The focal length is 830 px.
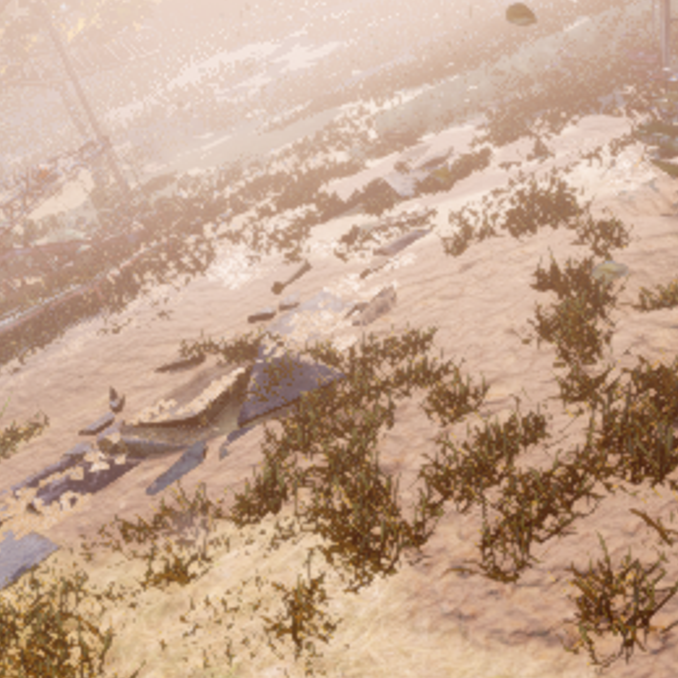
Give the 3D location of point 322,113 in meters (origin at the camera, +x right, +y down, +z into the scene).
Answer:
(-1.03, -10.76, 39.80)

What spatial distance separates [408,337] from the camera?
42.8 ft

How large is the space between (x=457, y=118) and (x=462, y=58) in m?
5.51

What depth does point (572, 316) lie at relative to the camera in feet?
37.2

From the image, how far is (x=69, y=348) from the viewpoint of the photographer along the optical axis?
62.5 feet

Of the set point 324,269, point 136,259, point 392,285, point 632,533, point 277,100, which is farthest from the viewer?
point 277,100

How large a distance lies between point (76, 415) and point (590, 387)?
31.9ft

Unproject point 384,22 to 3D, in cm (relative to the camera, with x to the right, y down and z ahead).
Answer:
(287, -2286, 6090)

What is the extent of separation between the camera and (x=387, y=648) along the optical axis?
730 cm

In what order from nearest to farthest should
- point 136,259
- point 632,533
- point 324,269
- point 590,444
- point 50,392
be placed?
point 632,533
point 590,444
point 50,392
point 324,269
point 136,259

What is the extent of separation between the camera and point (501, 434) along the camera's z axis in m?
9.42

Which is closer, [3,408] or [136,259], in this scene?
[3,408]

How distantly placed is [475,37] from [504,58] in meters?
11.4

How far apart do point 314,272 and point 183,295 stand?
3310 mm

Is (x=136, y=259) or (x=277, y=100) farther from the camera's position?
(x=277, y=100)

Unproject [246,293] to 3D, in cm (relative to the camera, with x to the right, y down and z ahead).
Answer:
(-223, -108, 1917)

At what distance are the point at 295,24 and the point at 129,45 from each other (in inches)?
921

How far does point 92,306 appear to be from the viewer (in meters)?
21.8

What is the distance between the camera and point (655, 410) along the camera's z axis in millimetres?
8942

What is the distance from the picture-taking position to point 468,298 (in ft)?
45.8

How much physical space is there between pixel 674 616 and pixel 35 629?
6.30 m

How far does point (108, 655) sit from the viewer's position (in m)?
8.38

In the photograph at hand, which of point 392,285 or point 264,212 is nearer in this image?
point 392,285
